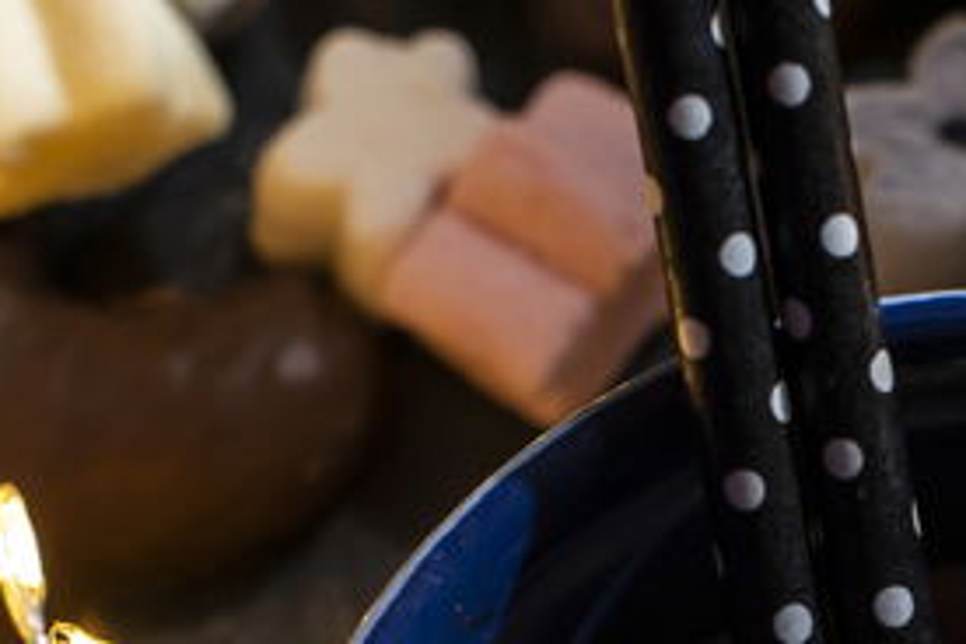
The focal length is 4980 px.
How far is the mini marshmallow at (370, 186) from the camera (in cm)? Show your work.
Opposite edges: (434, 31), (309, 269)
Physical span: about 2.4 cm
Span in the image = sqrt((434 - 309)^2 + (269 - 31)^2) = 269 px
Depth = focal length * physical span / span in the image = 4980 * 2.4 / 269 = 44.4 cm
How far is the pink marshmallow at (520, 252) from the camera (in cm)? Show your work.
Opposite edges: (626, 100), (435, 358)
Physical span: about 2.8 cm
Span in the image = sqrt((626 - 435)^2 + (358 - 100)^2) = 321 px
Depth = focal length * physical span / span in the image = 4980 * 2.8 / 321 = 43.4 cm
